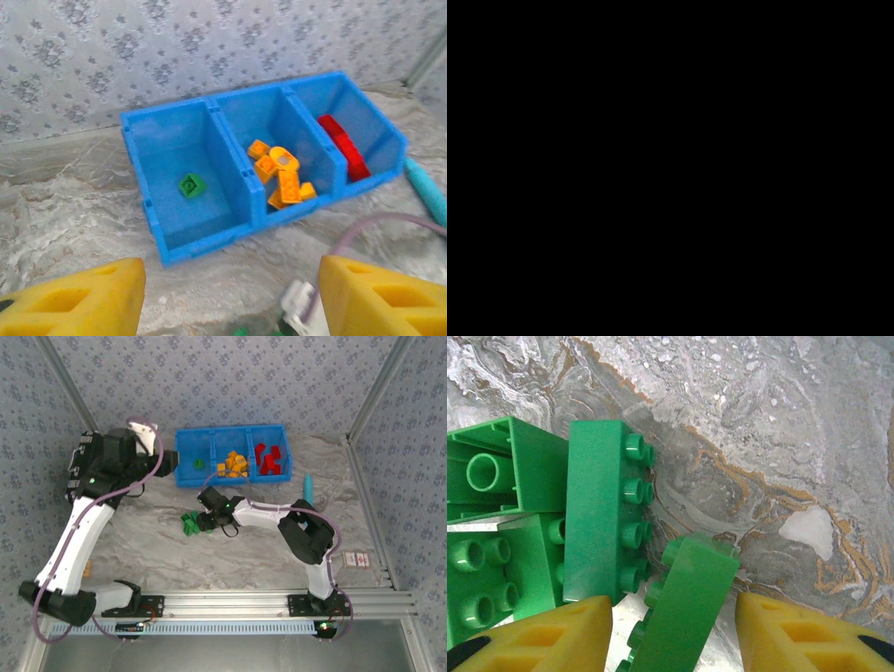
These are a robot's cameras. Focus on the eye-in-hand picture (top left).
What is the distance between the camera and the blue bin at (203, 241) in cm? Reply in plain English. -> The camera is separated from the blue bin at (203, 241) by 39.6 centimeters.
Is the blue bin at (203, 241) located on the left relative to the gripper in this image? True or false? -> True
